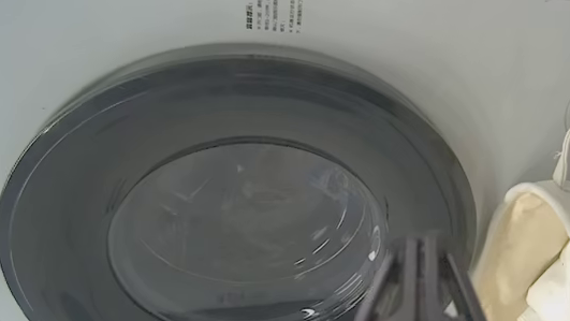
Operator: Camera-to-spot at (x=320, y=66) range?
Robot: 453 millimetres
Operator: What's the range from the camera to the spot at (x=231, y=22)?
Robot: 465 millimetres
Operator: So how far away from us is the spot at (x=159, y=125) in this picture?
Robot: 480 millimetres
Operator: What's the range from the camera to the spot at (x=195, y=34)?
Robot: 473 millimetres
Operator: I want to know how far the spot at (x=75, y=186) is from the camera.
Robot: 511 millimetres
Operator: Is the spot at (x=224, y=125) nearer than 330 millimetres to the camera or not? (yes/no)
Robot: No
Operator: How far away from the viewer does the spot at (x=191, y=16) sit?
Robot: 465 millimetres
